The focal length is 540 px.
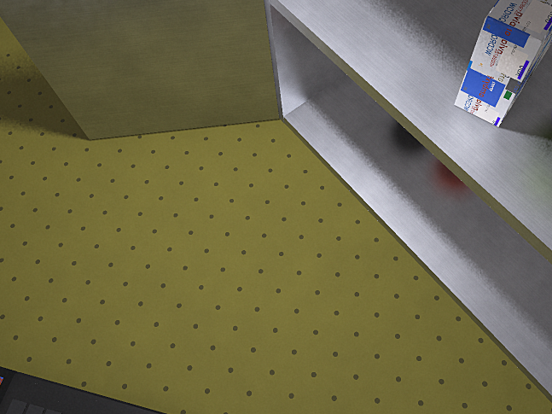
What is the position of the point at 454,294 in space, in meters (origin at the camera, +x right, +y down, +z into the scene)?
(0.188, 0.093, 0.566)

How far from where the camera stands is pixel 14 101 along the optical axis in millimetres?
739

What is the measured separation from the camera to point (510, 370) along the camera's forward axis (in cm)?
54.1

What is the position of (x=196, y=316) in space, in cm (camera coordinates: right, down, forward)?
(-8.5, 11.8, 59.3)

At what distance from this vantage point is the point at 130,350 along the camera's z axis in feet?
1.914

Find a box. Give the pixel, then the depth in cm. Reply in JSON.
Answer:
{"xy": [517, 37], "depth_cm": 33.6}

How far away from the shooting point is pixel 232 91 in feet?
2.077

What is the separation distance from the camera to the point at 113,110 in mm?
648

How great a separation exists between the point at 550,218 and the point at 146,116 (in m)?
0.470

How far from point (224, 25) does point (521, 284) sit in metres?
0.408

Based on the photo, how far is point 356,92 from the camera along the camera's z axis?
2.244 feet

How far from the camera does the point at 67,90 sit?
0.608 m

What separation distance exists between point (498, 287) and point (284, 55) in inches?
13.27

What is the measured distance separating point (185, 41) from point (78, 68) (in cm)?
12.1

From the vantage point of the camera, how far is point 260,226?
631 millimetres
